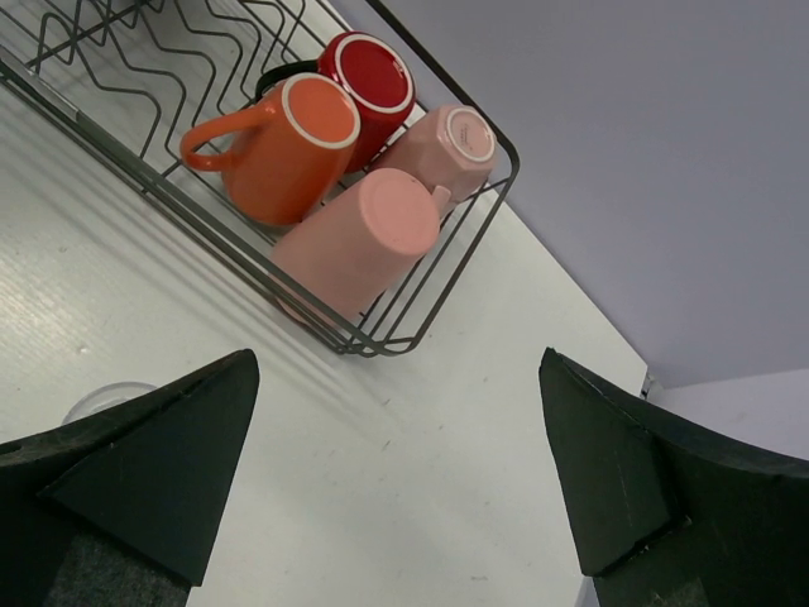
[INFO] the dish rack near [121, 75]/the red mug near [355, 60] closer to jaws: the red mug
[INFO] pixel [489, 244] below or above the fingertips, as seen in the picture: above
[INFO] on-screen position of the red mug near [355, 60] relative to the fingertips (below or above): above
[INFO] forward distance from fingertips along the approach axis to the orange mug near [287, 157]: 206 mm
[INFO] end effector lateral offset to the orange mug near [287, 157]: 82 mm to the left
